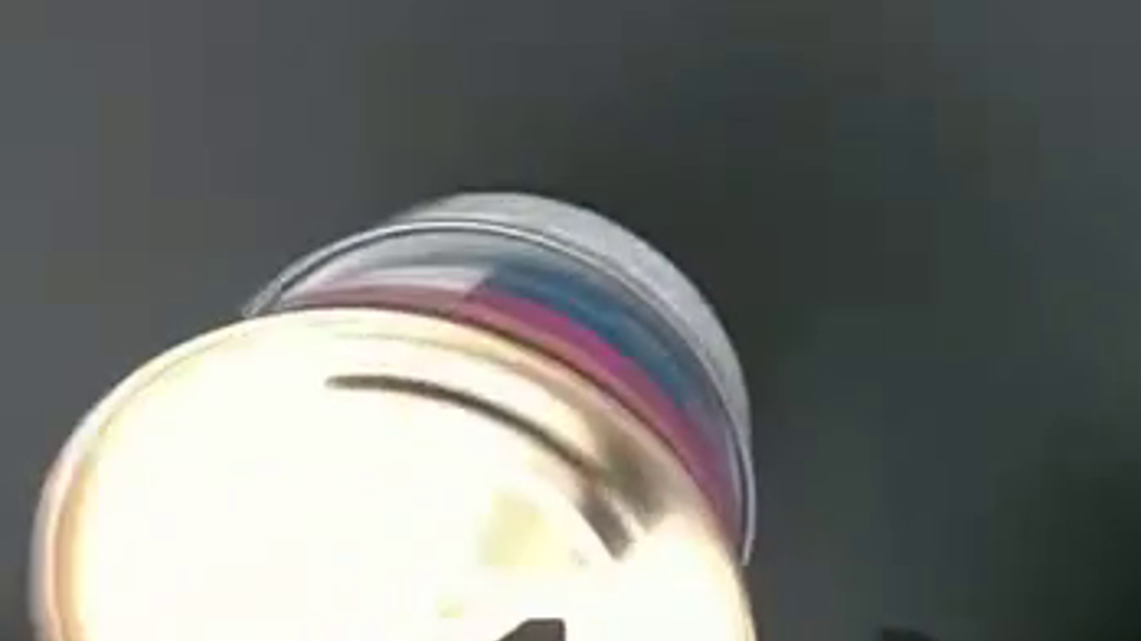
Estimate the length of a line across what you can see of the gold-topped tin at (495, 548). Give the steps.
Actual size ~ 7.7 cm
Edges: (57, 461), (746, 599)
Size in pixels = sqrt((746 - 57)**2 + (599 - 461)**2) = 703 px
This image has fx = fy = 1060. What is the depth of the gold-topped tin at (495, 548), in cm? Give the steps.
Depth = focal length * actual size / size in pixels = 1060 * 7.7 / 703 = 11.6 cm
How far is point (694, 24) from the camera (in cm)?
15.8
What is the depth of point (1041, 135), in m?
0.158
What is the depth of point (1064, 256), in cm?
16.5
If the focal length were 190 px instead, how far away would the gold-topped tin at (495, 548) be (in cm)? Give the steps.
Depth = focal length * actual size / size in pixels = 190 * 7.7 / 703 = 2.1 cm
